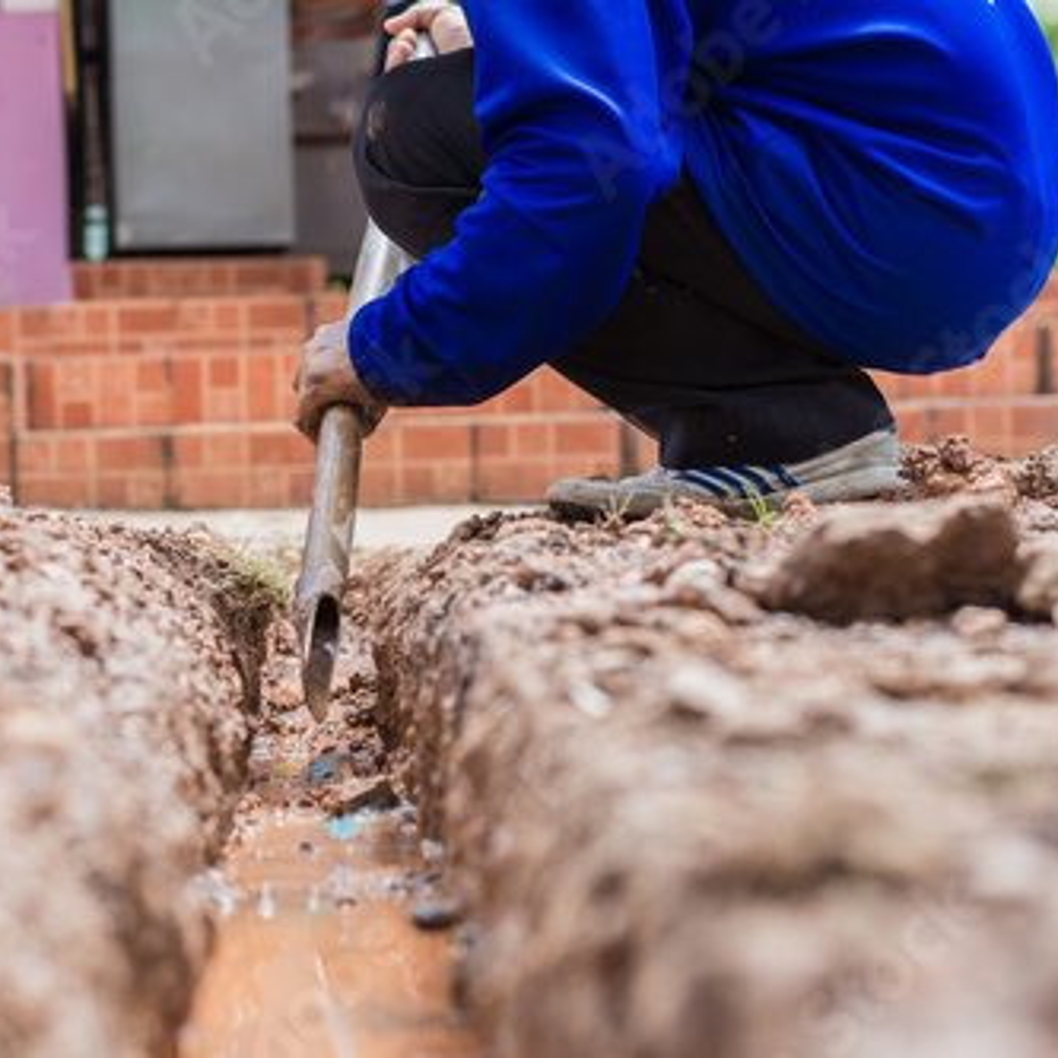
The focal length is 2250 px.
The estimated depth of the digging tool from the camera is one hundred seventy-nine centimetres.
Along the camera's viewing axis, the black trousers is one hundred ninety centimetres out.
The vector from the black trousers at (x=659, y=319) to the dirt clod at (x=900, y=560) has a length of fifty-eight centimetres.
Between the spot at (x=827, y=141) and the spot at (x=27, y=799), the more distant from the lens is the spot at (x=827, y=141).
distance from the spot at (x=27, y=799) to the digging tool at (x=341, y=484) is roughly sixty-six centimetres
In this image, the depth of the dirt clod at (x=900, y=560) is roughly one hundred thirty-five centimetres.
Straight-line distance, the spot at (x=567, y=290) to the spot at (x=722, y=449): twenty-nine centimetres.
